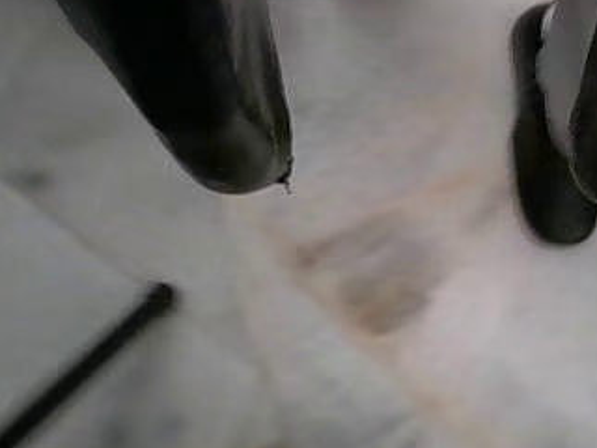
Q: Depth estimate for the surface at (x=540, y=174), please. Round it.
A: 22 in, roughly.
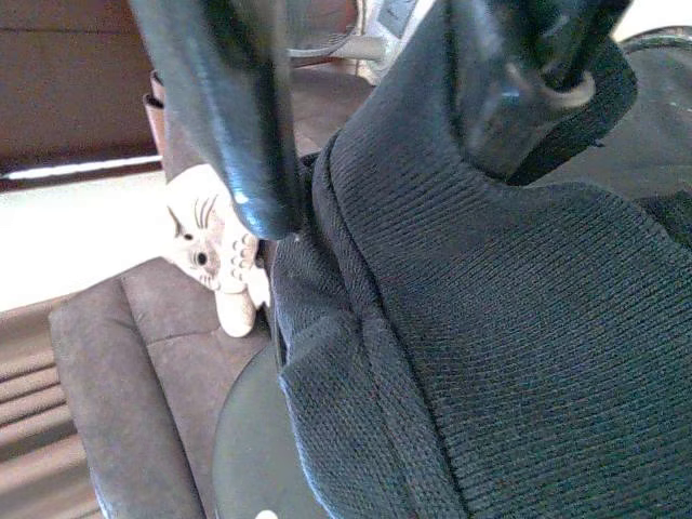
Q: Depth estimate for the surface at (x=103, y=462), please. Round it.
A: 35 in, roughly.
